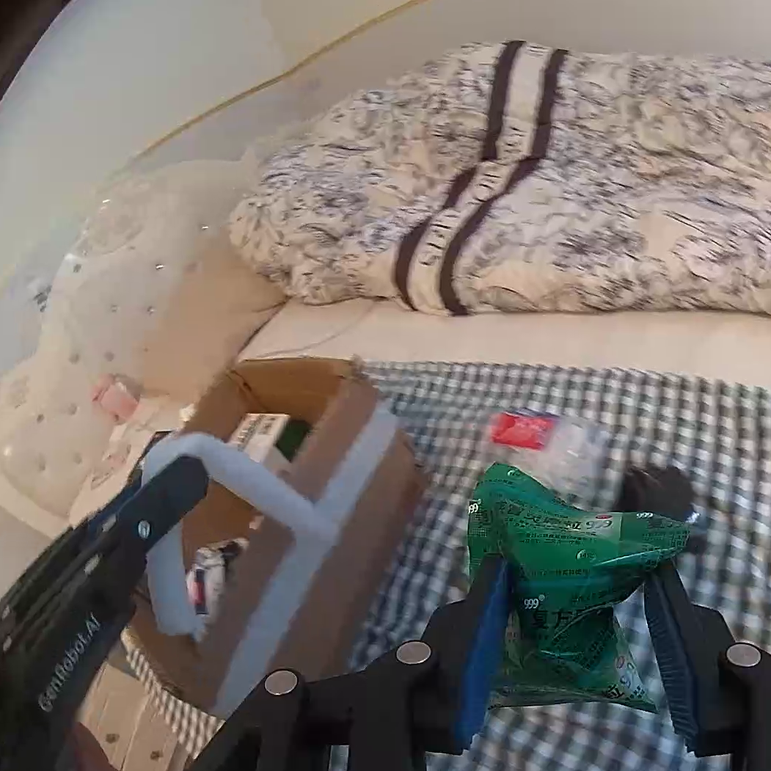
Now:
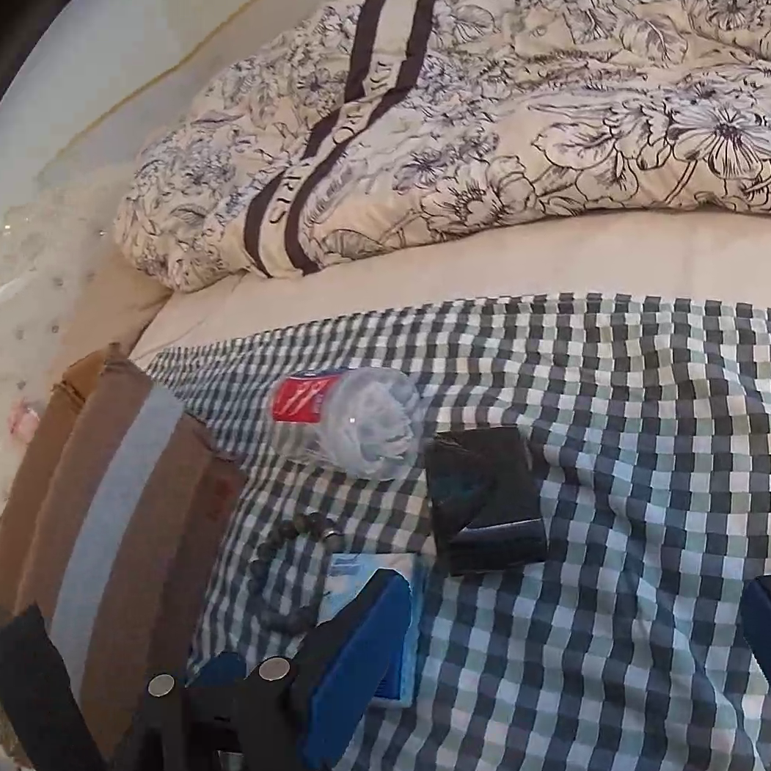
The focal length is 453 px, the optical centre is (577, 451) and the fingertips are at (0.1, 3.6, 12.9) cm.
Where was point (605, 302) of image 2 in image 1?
[729, 388]
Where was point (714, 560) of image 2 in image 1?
out of view
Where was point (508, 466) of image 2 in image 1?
[679, 494]
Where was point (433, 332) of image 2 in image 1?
[602, 392]
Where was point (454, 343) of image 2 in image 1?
[620, 403]
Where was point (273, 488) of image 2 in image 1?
[466, 493]
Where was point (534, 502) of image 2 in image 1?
[690, 517]
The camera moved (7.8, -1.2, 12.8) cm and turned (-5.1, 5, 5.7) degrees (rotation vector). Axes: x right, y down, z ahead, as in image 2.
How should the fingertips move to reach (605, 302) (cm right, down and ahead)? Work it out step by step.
Same point in image 1: (729, 388)
Lens distortion: too large to triangulate
Estimated depth ≈ 27.1 cm
Right of the camera ≈ 1.7 cm
Down from the camera ≈ -9.3 cm
From the fingertips = (right, down, depth) − fingertips = (1.7, -9.3, 27.1) − (0.1, 3.6, 12.9) = (1.6, -12.9, 14.2) cm
If I closed now, would that point be between the fingertips? no
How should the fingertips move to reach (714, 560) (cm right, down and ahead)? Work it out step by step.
Same point in image 1: out of view, so can't triangulate
Estimated depth ≈ 18.7 cm
Right of the camera ≈ 5.9 cm
Down from the camera ≈ 4.8 cm
From the fingertips = (right, down, depth) − fingertips = (5.9, 4.8, 18.7) − (0.1, 3.6, 12.9) = (5.8, 1.2, 5.8) cm
If I closed now, would that point be between the fingertips? no
